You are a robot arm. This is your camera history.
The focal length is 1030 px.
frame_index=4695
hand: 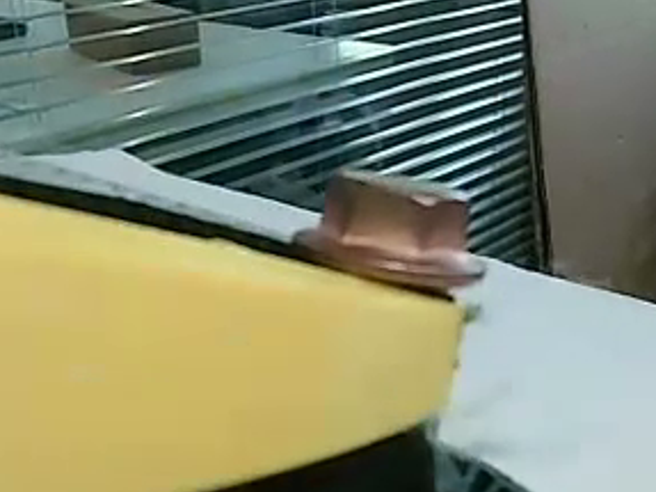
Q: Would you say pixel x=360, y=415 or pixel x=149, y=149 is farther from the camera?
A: pixel x=149, y=149
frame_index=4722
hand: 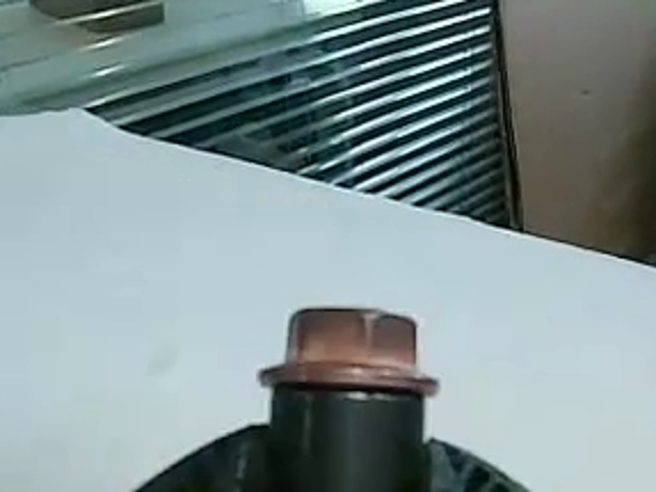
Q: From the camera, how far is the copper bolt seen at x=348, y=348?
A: 0.129 metres
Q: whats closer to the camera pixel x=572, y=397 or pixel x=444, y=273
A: pixel x=572, y=397
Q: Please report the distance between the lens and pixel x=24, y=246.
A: 0.630 metres
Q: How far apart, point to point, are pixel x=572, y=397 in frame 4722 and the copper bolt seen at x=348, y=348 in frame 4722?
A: 0.335 metres
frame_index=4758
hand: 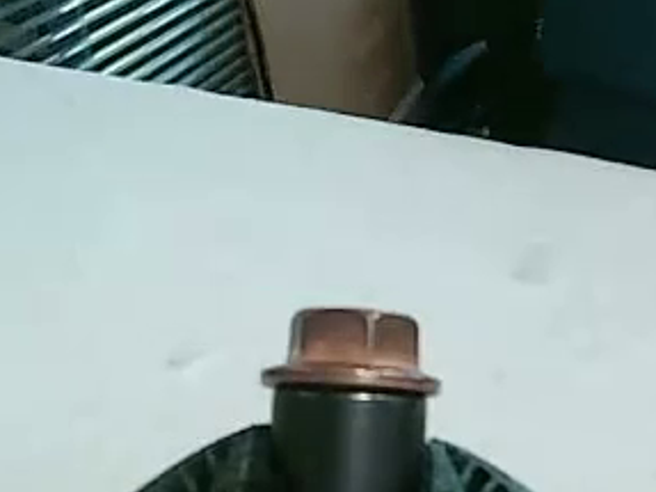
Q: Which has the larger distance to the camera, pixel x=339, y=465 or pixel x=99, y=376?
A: pixel x=99, y=376
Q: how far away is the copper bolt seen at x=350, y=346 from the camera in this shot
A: 0.129 metres
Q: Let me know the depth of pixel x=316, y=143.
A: 0.551 metres
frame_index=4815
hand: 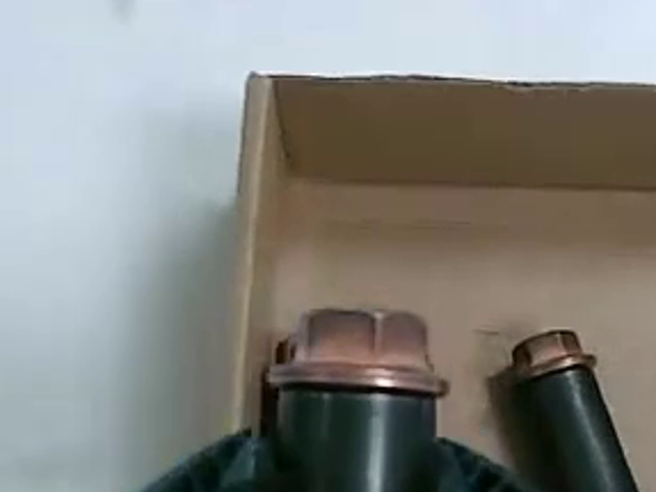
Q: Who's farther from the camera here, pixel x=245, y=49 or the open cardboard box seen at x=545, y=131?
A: pixel x=245, y=49
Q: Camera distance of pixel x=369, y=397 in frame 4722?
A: 0.127 metres
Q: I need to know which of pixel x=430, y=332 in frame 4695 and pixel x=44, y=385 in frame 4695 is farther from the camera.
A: pixel x=430, y=332 in frame 4695
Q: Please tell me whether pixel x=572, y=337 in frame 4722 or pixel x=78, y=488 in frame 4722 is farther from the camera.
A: pixel x=572, y=337 in frame 4722
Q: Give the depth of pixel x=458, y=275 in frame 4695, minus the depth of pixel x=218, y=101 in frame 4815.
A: -0.149 metres
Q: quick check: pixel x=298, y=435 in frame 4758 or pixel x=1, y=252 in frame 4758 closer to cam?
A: pixel x=298, y=435 in frame 4758
